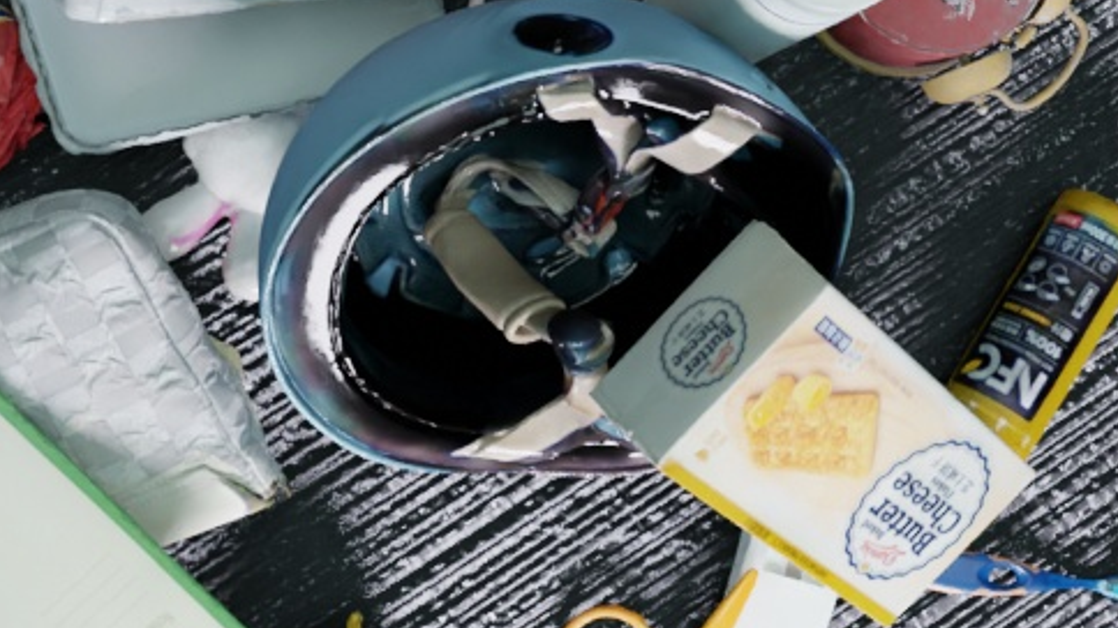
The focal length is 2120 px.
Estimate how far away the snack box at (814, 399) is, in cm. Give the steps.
Edges: (673, 303), (955, 559)
Physical size ≈ 16.7 cm
Size in the image = √((955 − 673)² + (559 − 303)²) = 381 px
Depth = focal length × physical size / size in the image = 2120 × 16.7 / 381 = 92.9 cm
